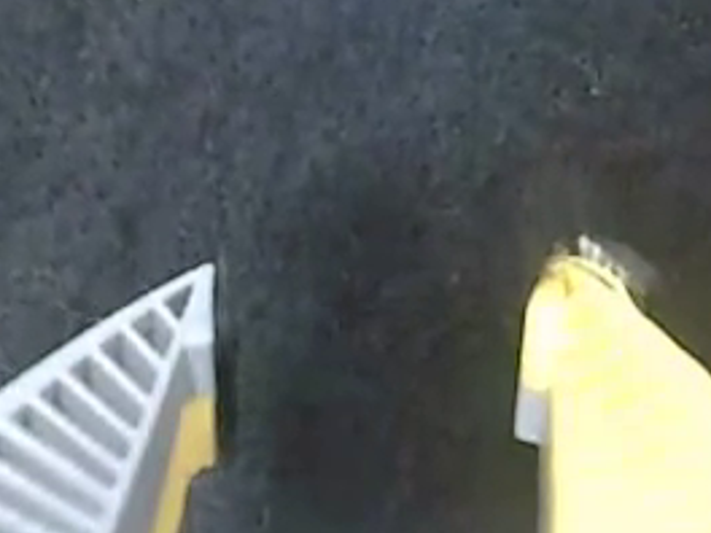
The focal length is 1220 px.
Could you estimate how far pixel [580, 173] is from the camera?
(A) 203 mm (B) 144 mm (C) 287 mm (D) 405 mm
B
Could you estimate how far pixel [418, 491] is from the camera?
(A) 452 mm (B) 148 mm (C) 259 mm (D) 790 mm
B
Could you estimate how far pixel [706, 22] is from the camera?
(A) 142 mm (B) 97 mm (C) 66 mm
A
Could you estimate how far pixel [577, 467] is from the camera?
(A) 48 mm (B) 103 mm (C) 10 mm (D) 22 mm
B
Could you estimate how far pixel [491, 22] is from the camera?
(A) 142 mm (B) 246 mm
A
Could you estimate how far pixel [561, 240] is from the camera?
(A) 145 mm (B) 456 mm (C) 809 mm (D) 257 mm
A
